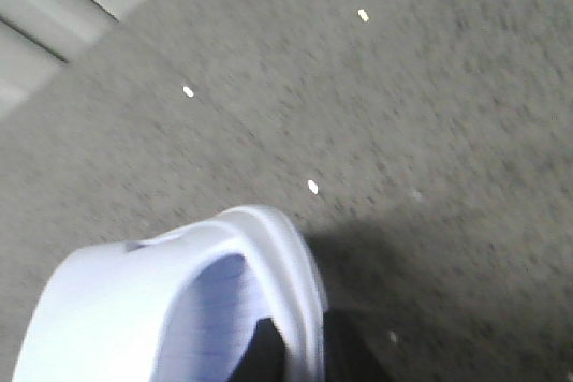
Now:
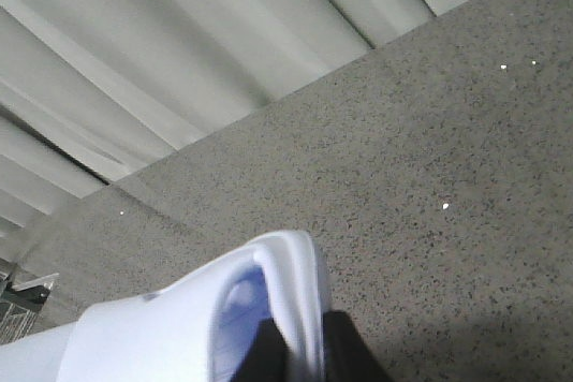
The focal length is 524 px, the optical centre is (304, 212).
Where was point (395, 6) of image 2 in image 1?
[73, 24]
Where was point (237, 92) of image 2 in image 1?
out of view
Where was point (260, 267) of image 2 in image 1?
moved
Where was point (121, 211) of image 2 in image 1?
out of view
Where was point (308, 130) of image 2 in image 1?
[12, 170]
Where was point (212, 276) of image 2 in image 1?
moved
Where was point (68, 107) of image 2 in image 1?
out of view
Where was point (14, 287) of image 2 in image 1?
out of view
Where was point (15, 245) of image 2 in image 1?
out of view
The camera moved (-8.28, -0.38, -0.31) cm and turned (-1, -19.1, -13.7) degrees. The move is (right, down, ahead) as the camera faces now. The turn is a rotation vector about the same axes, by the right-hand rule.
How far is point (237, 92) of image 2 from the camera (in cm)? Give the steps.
Same point in image 1: out of view, so can't triangulate
Depth ≈ 66.7 cm
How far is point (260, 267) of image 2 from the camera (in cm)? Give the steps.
Same point in image 1: it moved, so can't triangulate
Depth ≈ 12.8 cm
